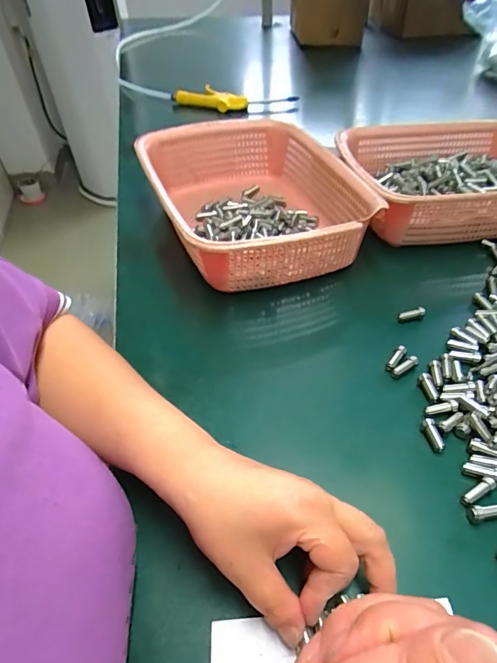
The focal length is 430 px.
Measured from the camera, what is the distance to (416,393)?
35.5 cm

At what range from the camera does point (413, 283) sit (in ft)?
1.584

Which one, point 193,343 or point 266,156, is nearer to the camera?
point 193,343

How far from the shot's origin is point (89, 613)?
19.5 centimetres

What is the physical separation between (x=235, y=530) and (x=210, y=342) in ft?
0.721

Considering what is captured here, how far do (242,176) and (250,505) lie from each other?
53.4 cm

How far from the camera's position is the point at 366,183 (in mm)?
504

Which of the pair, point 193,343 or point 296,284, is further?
point 296,284

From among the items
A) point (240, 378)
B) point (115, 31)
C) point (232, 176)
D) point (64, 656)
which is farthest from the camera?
point (115, 31)

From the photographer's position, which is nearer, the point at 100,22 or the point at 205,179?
the point at 205,179

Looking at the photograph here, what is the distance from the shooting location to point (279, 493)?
21.9cm

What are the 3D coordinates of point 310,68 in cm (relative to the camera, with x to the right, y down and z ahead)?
(16.9, -66.8, 123.9)

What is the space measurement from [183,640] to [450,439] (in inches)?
9.23

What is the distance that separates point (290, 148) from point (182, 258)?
22.9 cm

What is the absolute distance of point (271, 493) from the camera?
0.219 metres

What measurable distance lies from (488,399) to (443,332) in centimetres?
9.4

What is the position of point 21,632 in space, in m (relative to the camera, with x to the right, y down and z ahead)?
(-0.093, 0.124, 0.171)

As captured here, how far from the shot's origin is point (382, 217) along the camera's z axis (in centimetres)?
48.1

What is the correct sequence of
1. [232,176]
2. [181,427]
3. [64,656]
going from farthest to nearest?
[232,176], [181,427], [64,656]

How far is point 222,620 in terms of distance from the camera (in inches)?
8.99

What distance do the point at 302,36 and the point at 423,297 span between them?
4.235 ft

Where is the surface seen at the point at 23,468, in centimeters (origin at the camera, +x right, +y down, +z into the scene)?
(-10.7, 6.7, 21.0)

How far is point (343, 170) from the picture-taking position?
0.527 meters
